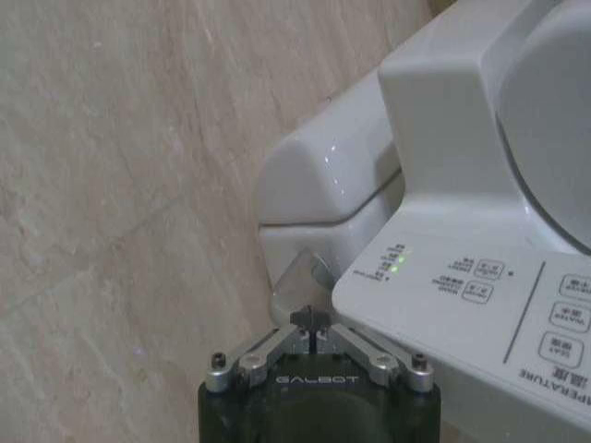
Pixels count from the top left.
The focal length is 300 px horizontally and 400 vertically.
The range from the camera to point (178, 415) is 46.2 cm.
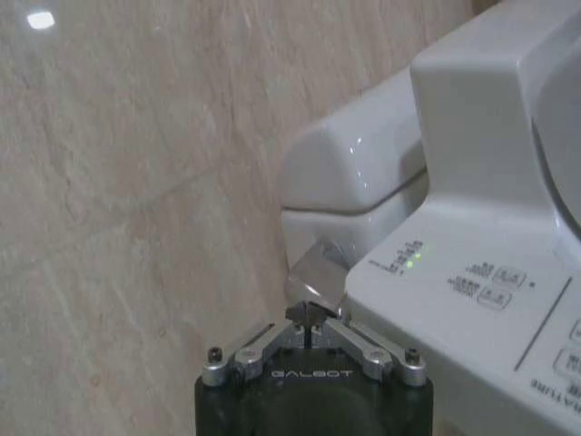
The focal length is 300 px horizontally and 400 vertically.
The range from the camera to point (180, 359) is 50.3 cm.
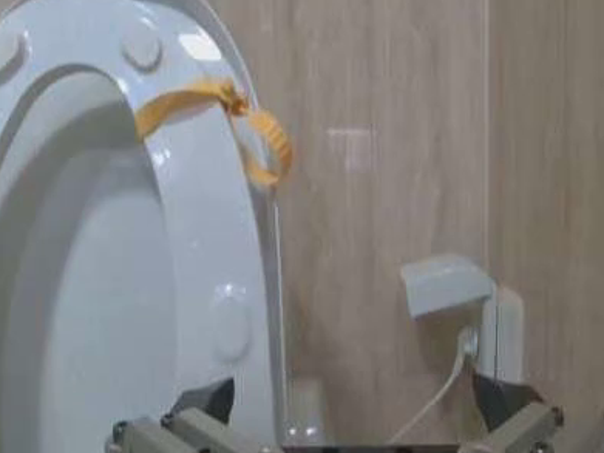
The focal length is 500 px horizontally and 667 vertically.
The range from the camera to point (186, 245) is 43.8 cm.
